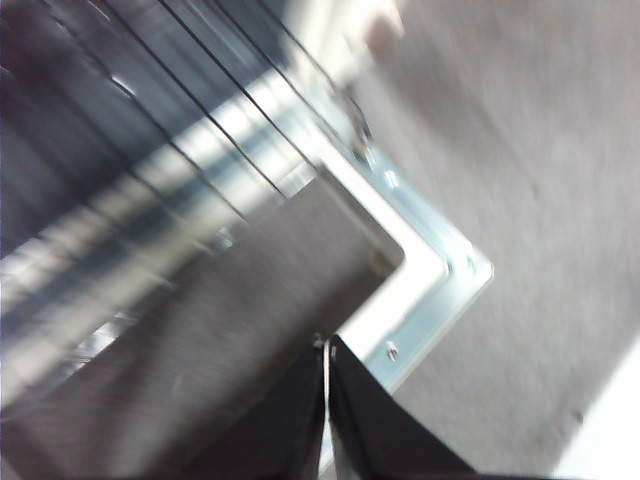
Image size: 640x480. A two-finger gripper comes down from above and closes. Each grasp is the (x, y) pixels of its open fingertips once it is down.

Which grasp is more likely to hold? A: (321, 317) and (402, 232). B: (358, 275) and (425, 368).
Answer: B

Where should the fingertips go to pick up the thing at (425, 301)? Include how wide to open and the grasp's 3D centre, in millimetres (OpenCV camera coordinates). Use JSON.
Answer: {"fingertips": [[352, 272], [460, 338]], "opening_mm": 84, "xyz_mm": [52, 43, 299]}

